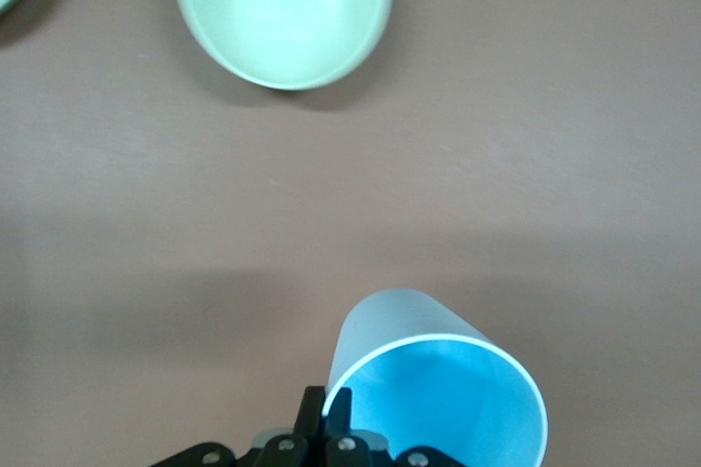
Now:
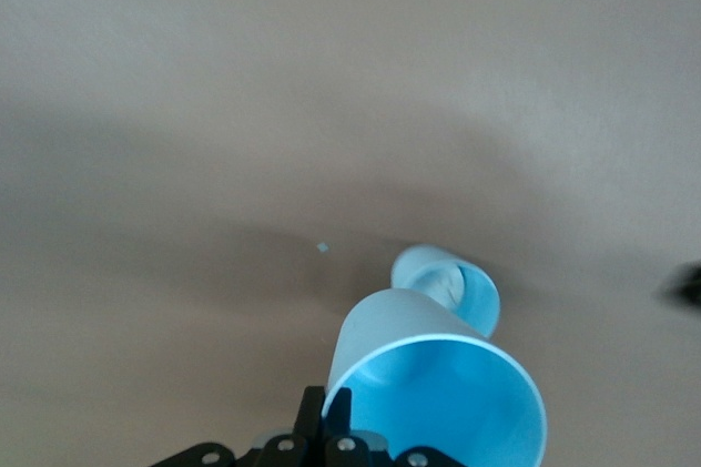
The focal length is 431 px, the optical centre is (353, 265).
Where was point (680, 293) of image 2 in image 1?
out of view
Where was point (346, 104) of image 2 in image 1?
[483, 242]
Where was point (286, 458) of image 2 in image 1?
on the gripper
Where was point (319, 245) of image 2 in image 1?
hidden
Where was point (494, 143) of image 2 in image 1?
[612, 246]
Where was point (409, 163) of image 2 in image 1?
[543, 279]
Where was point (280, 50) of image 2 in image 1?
[422, 210]
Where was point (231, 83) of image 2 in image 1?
[383, 246]
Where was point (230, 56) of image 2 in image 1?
[380, 223]
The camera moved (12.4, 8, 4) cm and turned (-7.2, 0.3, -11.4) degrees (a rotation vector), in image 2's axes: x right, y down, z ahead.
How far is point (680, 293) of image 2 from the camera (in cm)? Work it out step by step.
In image 1: out of view, so can't triangulate
Depth: about 40.0 cm
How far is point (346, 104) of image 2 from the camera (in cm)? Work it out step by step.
In image 1: (483, 242)
Lens distortion: small
With the camera's turn undone = (483, 242) rotated by (7.2, -0.3, 11.4) degrees = (489, 214)
Shift in x = 489 - 346 = 143 px
Pixels from centre = 489 - 353 = 136 px
Depth = (focal length * move right - pixels from centre * move ahead) / shift = (431 * 12.4 - 136 * 4) / 143 = (5344.4 - 544) / 143 = 4800.4 / 143 = 33.6 cm
